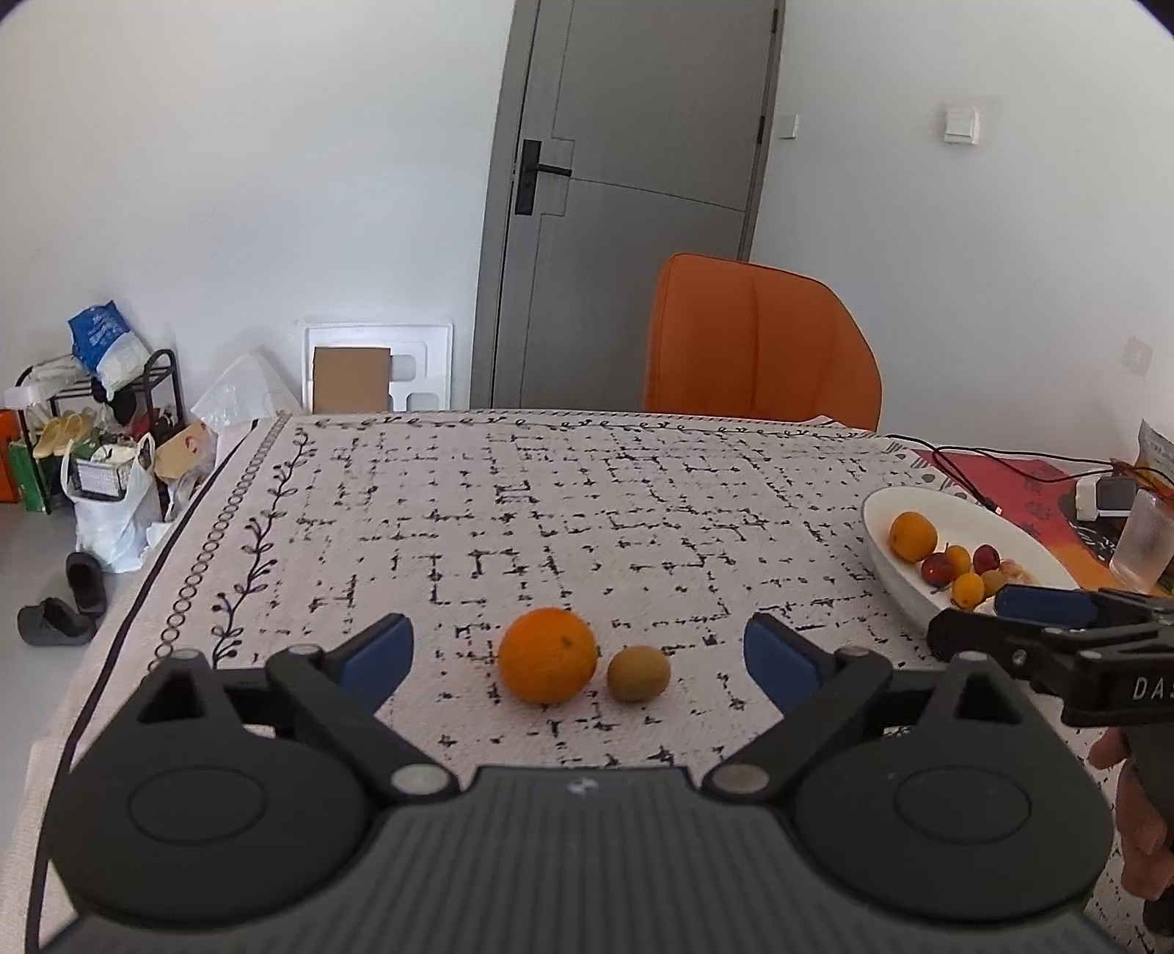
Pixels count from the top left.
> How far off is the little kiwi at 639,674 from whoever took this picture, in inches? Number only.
8.9
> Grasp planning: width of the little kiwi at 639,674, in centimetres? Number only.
2.8
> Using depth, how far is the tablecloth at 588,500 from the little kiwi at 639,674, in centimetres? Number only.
16.7
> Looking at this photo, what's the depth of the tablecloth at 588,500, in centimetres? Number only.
37.4
